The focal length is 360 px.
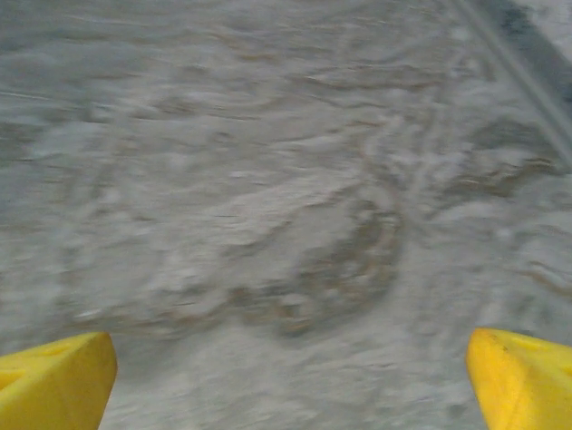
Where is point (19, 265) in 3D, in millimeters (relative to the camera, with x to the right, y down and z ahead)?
(-168, 32, 222)

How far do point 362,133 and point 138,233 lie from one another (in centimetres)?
17.2

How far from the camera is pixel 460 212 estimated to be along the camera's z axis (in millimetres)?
229

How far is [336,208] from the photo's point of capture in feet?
0.766

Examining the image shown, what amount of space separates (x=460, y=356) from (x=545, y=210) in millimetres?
116

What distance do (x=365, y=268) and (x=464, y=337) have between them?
0.211ft

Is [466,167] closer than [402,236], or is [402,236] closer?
[402,236]

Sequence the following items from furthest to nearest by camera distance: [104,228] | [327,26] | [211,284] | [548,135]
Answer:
1. [327,26]
2. [548,135]
3. [104,228]
4. [211,284]

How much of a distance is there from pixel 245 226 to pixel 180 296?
0.058 m

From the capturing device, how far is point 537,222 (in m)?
0.224

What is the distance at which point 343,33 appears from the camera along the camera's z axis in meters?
0.318

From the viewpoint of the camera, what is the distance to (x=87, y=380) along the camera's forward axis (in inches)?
3.28

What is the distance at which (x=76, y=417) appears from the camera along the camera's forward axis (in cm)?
7.9

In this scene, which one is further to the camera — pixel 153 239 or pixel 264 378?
pixel 153 239

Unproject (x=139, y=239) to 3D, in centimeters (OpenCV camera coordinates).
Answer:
(-9.4, 1.5, 22.8)

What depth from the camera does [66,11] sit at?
348 millimetres

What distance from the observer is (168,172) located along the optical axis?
0.251 meters

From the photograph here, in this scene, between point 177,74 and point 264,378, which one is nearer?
point 264,378

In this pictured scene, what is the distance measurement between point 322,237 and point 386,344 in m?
0.072

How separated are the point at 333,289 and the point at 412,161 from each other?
0.110 meters

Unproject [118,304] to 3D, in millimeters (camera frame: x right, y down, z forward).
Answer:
(-99, 53, 208)

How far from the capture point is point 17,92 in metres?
0.295

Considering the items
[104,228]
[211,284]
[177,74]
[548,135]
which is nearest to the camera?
[211,284]
